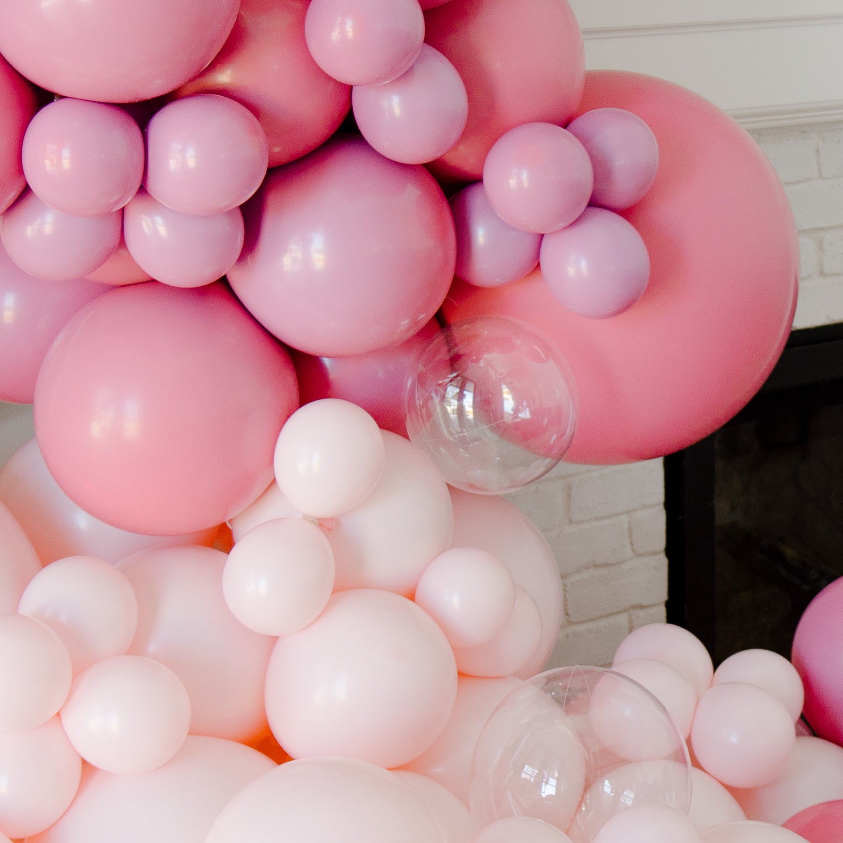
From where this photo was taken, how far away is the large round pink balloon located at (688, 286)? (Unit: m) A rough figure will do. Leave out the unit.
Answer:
2.7
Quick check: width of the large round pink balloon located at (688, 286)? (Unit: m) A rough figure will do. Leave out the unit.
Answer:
0.4
